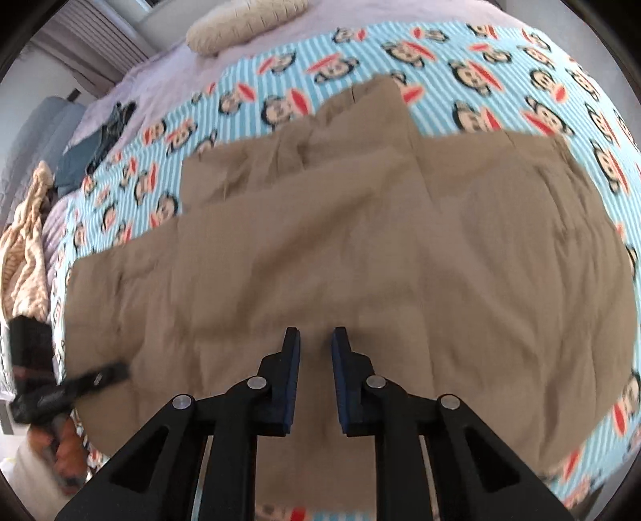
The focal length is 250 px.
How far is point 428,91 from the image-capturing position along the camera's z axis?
8.78 inches

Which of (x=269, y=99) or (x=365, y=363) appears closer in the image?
(x=365, y=363)

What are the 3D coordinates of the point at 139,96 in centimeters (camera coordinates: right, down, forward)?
(-62.7, -63.4, 53.9)

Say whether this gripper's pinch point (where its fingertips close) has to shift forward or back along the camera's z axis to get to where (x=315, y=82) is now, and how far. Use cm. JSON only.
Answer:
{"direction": "forward", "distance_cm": 14.4}

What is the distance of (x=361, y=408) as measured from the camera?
6.8 cm

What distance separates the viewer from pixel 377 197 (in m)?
0.139

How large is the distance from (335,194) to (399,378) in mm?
106

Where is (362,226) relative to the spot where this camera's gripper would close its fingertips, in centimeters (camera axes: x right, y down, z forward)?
(2.7, -6.4, 0.9)

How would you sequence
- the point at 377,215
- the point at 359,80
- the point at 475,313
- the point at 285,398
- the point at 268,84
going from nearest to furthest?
the point at 285,398
the point at 475,313
the point at 377,215
the point at 359,80
the point at 268,84

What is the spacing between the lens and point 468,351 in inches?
4.15

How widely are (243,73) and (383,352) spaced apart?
0.475 meters

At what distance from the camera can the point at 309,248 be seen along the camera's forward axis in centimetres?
14.1

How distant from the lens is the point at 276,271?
0.142 meters

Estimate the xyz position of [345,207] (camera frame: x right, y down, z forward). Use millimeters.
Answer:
(18, -38, 139)

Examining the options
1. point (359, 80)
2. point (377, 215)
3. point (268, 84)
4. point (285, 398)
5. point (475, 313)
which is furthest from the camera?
point (268, 84)

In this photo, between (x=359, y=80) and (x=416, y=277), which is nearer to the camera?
(x=416, y=277)

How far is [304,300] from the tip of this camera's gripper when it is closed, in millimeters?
23

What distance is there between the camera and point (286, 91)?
0.928 ft

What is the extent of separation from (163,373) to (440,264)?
20.8cm

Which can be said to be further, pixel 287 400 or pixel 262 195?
pixel 262 195

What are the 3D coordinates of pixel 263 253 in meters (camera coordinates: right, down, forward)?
(-0.030, -0.012, 0.144)

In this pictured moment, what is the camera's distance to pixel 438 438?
0.055m

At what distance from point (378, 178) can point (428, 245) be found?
0.051 m

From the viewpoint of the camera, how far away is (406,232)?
129 mm

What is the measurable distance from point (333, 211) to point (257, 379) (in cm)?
9.9

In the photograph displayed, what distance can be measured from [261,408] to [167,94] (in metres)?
0.738

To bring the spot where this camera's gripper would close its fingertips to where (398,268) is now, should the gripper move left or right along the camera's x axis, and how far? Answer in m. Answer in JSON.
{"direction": "right", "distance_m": 0.043}
